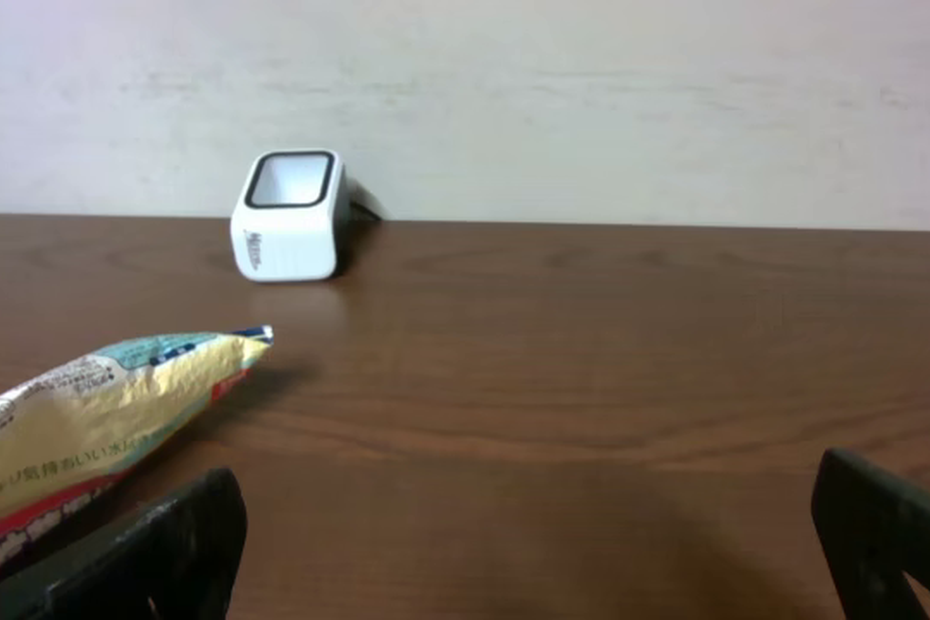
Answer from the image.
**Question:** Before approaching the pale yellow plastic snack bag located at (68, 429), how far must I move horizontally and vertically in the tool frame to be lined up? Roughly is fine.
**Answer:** left 20 centimeters; down 8 centimeters

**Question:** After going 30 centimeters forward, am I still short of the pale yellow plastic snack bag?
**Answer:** no

